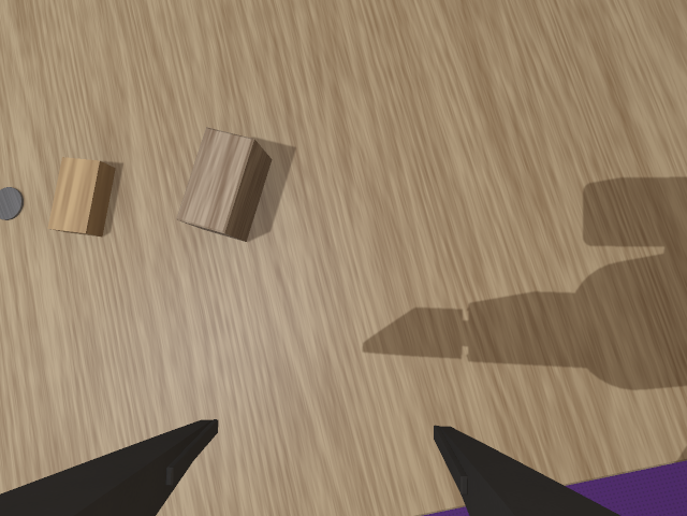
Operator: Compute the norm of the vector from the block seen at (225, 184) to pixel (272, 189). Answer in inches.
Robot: 1.7 inches
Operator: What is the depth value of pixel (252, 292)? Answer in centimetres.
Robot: 26.2 centimetres
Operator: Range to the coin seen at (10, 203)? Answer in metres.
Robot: 0.291 metres
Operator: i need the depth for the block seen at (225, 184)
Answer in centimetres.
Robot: 23.3 centimetres
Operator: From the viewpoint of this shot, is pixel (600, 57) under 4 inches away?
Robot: no
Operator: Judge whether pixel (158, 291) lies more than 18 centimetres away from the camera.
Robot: yes
